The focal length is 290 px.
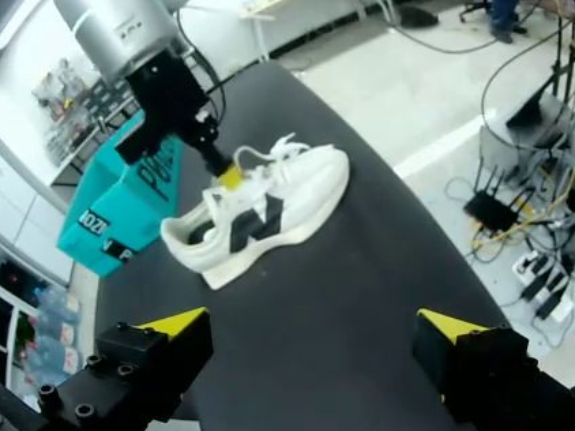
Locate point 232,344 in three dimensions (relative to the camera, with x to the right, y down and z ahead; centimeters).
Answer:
(-7.7, 17.5, 36.0)

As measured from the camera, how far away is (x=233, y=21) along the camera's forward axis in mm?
2533

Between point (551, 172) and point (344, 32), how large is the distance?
9.396 ft

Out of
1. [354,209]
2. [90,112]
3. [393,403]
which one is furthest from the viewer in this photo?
[90,112]

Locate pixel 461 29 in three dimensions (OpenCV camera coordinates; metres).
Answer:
(1.573, -1.726, 1.888)

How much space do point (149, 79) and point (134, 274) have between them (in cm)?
45.6

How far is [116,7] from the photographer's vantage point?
0.180 metres

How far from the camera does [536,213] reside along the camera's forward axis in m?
0.750

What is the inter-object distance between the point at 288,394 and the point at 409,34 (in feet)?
9.594

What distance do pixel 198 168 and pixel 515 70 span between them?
210.9 centimetres

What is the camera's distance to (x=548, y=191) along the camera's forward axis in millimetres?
749

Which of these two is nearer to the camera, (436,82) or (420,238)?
(420,238)

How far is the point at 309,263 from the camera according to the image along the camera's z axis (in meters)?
0.380

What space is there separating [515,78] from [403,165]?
1.133m

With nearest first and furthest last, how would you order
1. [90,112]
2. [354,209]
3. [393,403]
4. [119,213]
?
1. [393,403]
2. [354,209]
3. [119,213]
4. [90,112]

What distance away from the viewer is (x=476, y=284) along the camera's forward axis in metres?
0.259

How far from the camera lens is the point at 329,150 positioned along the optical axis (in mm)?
398

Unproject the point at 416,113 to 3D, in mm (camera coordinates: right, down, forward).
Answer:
(768, -611, 1532)

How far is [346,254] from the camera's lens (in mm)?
362

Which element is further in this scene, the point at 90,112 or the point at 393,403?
the point at 90,112

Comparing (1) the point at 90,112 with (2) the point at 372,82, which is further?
(1) the point at 90,112

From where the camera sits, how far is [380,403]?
240mm

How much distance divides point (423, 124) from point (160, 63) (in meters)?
1.553
